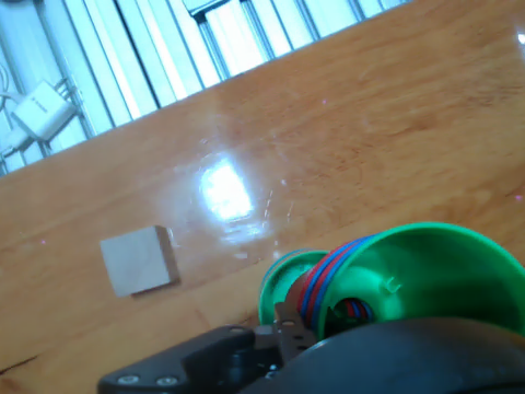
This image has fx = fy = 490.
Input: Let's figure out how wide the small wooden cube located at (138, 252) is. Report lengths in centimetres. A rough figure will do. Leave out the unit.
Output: 6
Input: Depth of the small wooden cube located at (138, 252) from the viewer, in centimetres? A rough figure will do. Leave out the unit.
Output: 40
